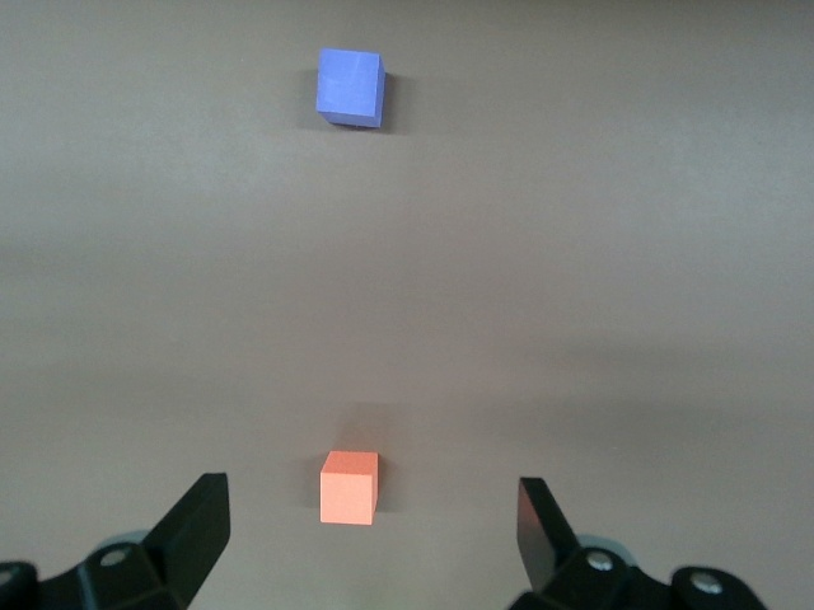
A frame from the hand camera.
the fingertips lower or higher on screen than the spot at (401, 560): higher
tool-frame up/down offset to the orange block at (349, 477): down 18.0 cm
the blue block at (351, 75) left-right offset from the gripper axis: left 4.4 cm
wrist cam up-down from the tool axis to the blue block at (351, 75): up 25.0 cm
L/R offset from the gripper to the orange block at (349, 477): left 5.5 cm
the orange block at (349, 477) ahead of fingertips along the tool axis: 37.9 cm
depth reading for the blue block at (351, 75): 48.5 cm
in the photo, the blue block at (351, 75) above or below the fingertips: above
